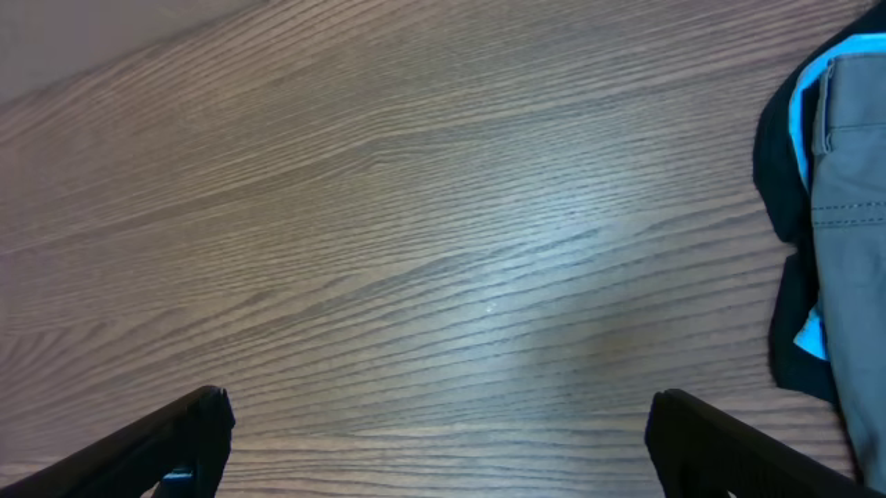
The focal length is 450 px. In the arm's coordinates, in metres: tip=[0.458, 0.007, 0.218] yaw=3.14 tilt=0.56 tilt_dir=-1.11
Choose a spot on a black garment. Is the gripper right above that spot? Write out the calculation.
Black garment: pixel (775, 152)
Going straight down, the gripper lands at: (527, 318)
Error right in the picture ≈ 0.151 m
Error up in the picture ≈ 0.104 m
Picture right, in the arm's axes = (cos(yaw), sin(yaw)) = (cos(3.14), sin(3.14)) = (-1.000, 0.002)
Picture up, in the arm's axes = (-sin(yaw), cos(yaw)) = (-0.002, -1.000)
Move = error right · picture right + error up · picture up = 0.151 · (-1.000, 0.002) + 0.104 · (-0.002, -1.000) = (-0.151, -0.104) m
Target = tip + move = (0.458, 0.007) + (-0.151, -0.104) = (0.307, -0.097) m
Length of the move = √((-0.151)² + (-0.104)²) = 0.183 m
Lined up (within 0.02 m)? 0.183 ≥ 0.02, so no
